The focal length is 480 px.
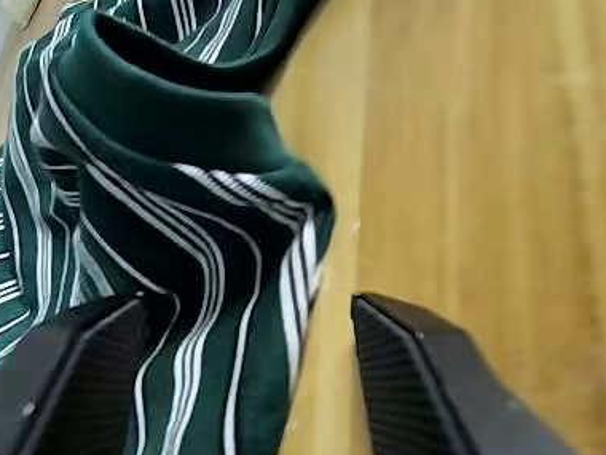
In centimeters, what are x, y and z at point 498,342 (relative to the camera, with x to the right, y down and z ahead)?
(3.5, 2.1, 9.3)

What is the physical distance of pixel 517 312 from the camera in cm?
9.3

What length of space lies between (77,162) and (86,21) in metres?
0.035

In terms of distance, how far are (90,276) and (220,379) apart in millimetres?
51

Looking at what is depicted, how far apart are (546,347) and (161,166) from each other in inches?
3.54

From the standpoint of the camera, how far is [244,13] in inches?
7.53

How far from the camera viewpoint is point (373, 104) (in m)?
0.136

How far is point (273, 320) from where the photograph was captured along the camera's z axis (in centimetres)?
11.5

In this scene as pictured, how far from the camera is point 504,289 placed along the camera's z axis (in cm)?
9.7

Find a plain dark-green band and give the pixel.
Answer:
(187, 122)

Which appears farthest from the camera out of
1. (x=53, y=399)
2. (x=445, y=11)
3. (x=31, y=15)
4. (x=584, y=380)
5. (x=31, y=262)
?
(x=31, y=15)

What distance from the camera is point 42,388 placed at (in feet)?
0.193

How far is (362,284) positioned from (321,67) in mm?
77

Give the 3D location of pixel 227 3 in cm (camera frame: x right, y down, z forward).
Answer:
(-3.3, -9.4, 20.7)

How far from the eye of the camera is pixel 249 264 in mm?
122

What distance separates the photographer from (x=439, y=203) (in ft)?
0.368

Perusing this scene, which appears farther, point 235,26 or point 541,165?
point 235,26

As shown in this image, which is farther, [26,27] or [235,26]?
[26,27]
